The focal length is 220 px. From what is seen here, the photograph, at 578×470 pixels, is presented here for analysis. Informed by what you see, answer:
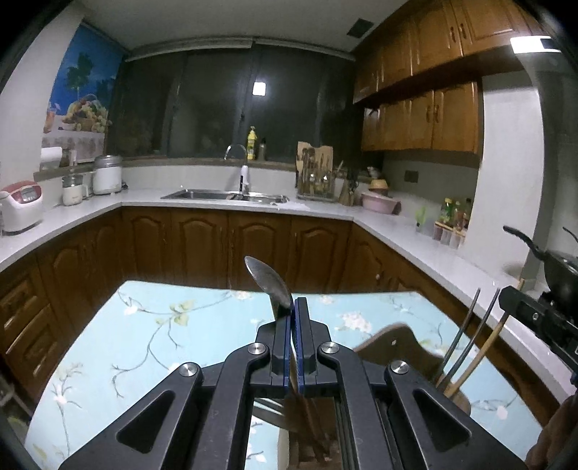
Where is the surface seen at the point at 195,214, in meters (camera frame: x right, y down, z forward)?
(-0.499, -0.146, 1.138)

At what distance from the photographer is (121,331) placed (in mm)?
253

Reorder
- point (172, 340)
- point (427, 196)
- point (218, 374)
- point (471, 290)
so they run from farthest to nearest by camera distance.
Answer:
point (427, 196), point (471, 290), point (172, 340), point (218, 374)

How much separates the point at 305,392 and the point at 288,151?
71.97 inches

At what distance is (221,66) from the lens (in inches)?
55.75

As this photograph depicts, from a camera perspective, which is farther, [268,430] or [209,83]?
[209,83]

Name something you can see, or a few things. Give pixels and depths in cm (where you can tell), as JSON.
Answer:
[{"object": "sink", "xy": [224, 196]}, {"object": "blue flowered table", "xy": [152, 325], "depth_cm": 28.6}, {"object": "wooden holder", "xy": [401, 344]}, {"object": "spoon", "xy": [269, 280], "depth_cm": 10.3}]

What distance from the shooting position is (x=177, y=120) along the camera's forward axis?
149.1cm

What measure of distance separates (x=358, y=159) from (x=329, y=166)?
0.376 m

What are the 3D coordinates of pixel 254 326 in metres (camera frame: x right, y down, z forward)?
(-0.055, 0.131, 0.336)

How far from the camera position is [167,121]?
1.478 m

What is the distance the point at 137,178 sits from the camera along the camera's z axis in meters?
1.493

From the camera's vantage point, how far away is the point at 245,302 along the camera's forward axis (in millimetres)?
393

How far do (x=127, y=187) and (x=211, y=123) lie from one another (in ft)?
2.818

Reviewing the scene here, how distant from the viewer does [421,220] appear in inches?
52.79

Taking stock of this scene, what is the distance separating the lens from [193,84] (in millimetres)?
1426

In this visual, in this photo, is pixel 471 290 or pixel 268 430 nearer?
pixel 268 430

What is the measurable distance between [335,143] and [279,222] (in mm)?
1003
